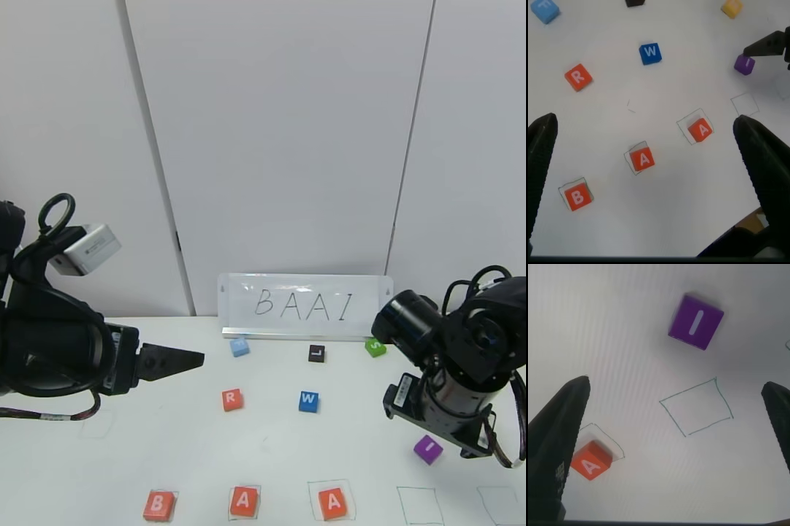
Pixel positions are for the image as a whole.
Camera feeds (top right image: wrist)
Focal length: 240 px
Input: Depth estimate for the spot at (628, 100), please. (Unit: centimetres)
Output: around 37.8 cm
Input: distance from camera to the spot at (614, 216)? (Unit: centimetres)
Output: around 34.7 cm
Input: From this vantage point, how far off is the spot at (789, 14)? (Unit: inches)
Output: around 21.7 in
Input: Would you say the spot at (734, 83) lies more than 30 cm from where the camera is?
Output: yes
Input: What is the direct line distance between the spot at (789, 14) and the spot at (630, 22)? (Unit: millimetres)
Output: around 370 mm
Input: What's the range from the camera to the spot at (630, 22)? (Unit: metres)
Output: around 0.396 m
